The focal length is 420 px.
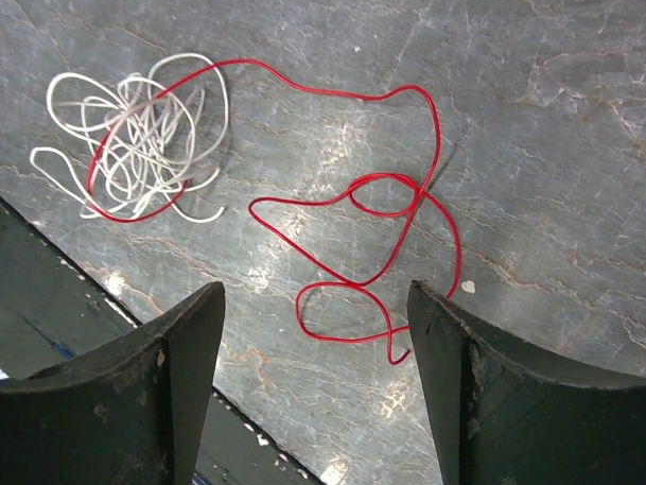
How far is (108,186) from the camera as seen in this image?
0.27 metres

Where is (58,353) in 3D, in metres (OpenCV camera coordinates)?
(-0.196, 0.083, 0.303)

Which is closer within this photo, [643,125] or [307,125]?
[643,125]

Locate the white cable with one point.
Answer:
[142,135]

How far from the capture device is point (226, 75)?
240 millimetres

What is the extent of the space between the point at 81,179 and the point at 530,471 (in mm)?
305

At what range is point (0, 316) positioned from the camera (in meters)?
0.32

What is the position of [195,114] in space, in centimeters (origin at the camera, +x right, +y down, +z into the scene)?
(-7.7, -7.8, 25.0)

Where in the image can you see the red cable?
(413, 189)

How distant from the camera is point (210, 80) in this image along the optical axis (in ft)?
0.80

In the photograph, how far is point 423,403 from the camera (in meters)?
0.23

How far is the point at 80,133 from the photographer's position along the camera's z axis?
278 mm

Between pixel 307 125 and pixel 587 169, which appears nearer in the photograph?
pixel 587 169

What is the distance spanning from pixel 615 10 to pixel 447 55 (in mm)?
71

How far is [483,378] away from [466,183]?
142 mm

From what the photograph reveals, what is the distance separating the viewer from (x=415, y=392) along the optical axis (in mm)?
227

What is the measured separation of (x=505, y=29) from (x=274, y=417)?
0.25 m

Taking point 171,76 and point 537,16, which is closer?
point 537,16

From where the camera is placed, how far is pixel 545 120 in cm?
19.3
